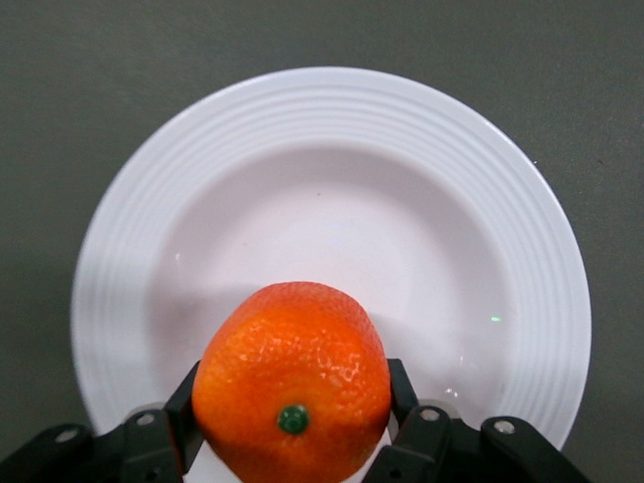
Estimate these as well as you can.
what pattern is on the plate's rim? Concentric ridged rings
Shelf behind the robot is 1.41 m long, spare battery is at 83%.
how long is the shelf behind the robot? The shelf is 1.41 m long.
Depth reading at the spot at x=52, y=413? approx. 20.7 centimetres
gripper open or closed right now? It's partly open, with the fingers spread apart.
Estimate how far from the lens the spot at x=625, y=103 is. approx. 18.6 centimetres
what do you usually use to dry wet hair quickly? A hair dryer
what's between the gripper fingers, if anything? An orange is between the fingers.
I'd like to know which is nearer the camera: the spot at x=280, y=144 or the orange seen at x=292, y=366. the orange seen at x=292, y=366
